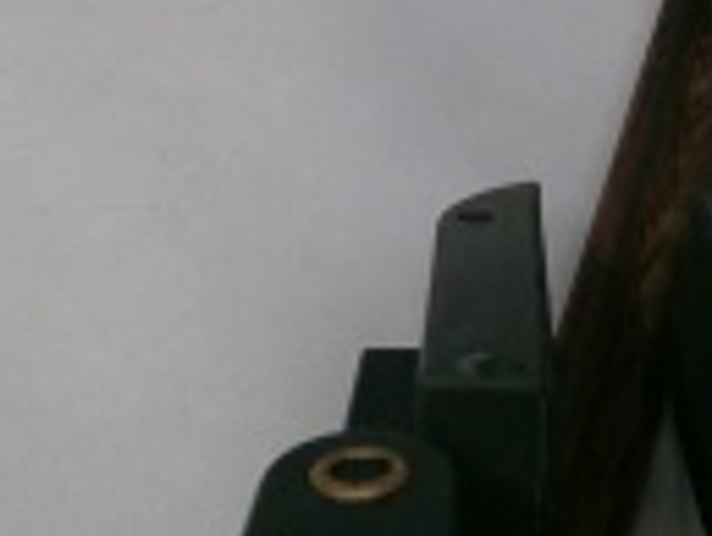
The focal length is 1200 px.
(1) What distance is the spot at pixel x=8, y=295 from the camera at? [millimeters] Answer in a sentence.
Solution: The estimated depth of the spot at pixel x=8, y=295 from the camera is 122 millimeters.
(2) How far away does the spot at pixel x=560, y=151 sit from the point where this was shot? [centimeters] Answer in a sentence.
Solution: From where the picture was taken, the spot at pixel x=560, y=151 is about 11.7 centimeters away.
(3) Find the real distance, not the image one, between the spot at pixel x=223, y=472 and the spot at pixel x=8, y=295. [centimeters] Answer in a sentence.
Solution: The spot at pixel x=8, y=295 lies at a distance from the spot at pixel x=223, y=472 of about 2.8 centimeters.
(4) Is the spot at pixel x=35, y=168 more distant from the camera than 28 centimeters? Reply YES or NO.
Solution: NO
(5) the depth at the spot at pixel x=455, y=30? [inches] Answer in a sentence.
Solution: The spot at pixel x=455, y=30 has a depth from the camera of 4.9 inches.
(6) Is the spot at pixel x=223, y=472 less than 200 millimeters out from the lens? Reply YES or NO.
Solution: YES
